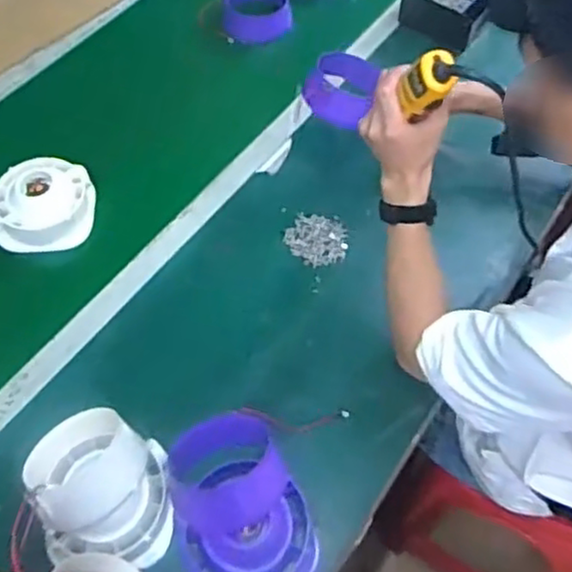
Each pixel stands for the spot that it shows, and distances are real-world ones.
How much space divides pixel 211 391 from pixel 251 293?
0.456 feet

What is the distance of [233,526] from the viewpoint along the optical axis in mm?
716

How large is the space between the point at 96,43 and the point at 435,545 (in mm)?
1170

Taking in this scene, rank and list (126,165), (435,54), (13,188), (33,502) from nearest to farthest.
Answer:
(435,54) → (33,502) → (13,188) → (126,165)

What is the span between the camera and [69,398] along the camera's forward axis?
0.833 metres

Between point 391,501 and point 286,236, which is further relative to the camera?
point 391,501

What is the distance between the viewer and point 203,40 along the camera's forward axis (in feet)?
4.030

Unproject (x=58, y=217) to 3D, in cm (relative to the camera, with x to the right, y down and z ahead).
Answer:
(-31.5, -9.7, 93.0)

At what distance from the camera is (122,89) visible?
1159 mm

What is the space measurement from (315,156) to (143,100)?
1.125 ft

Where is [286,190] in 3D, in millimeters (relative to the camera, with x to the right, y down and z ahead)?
(-1, -145, 1010)

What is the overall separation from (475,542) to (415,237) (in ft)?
2.891

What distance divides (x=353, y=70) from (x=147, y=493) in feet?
2.159

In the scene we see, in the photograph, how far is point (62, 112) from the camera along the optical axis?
1100mm

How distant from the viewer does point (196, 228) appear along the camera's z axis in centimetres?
96.8

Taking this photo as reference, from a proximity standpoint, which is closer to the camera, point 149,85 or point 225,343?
point 225,343

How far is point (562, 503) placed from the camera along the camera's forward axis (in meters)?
0.923

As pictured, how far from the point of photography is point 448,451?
3.686 feet

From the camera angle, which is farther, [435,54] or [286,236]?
[286,236]

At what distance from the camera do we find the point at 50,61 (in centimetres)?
112.6

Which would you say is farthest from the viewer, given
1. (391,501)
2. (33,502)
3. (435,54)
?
(391,501)

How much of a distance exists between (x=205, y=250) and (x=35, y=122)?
385 mm

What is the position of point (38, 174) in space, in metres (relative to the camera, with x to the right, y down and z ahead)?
(-0.347, -0.157, 0.930)
